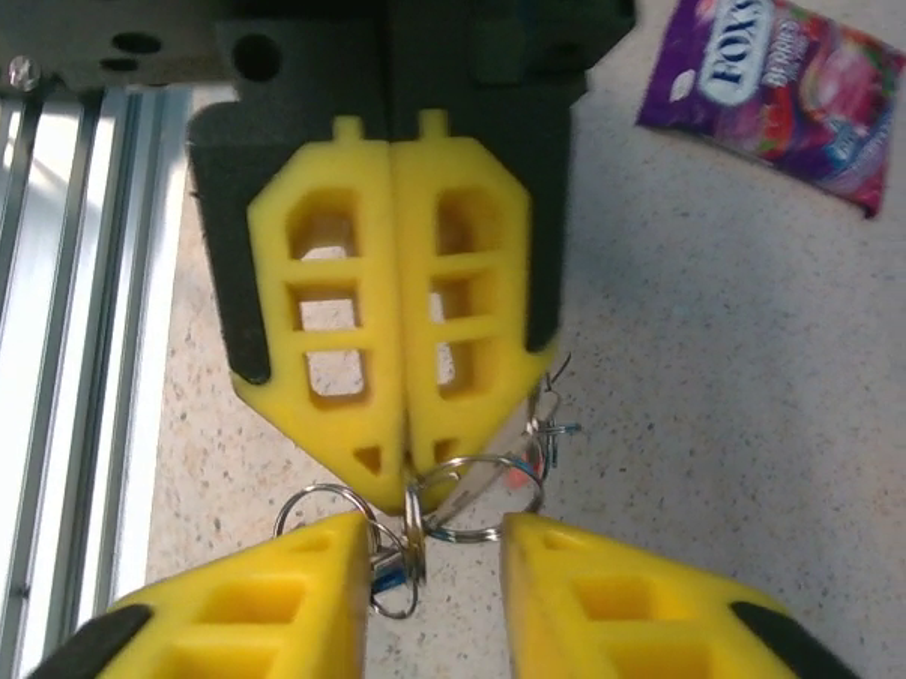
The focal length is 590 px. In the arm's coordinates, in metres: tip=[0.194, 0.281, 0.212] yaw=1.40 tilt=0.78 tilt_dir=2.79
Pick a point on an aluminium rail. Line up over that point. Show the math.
Aluminium rail: pixel (50, 334)
Going straight down, the gripper lands at: (426, 540)
Error right in the picture ≈ -0.156 m
Error up in the picture ≈ 0.088 m
Picture right, in the arm's axes = (cos(yaw), sin(yaw)) = (cos(1.40), sin(1.40)) = (0.170, 0.985)
Picture up, in the arm's axes = (-sin(yaw), cos(yaw)) = (-0.985, 0.170)
Move = error right × picture right + error up × picture up = -0.156 × (0.170, 0.985) + 0.088 × (-0.985, 0.170) = (-0.113, -0.139) m
Target = tip + move = (0.194, 0.281) + (-0.113, -0.139) = (0.081, 0.142) m
Distance to move = √((-0.113)² + (-0.139)²) = 0.179 m
Lined up already (within 0.02 m)? 0.179 ≥ 0.02, so no
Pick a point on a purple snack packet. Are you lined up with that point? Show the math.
Purple snack packet: pixel (779, 86)
Going straight down, the gripper lands at: (426, 540)
Error right in the picture ≈ 0.249 m
Error up in the picture ≈ 0.255 m
Picture right, in the arm's axes = (cos(yaw), sin(yaw)) = (cos(1.40), sin(1.40)) = (0.170, 0.985)
Picture up, in the arm's axes = (-sin(yaw), cos(yaw)) = (-0.985, 0.170)
Move = error right × picture right + error up × picture up = 0.249 × (0.170, 0.985) + 0.255 × (-0.985, 0.170) = (-0.209, 0.289) m
Target = tip + move = (0.194, 0.281) + (-0.209, 0.289) = (-0.015, 0.570) m
Distance to move = √((-0.209)² + 0.289²) = 0.357 m
Lined up (within 0.02 m)? 0.357 ≥ 0.02, so no
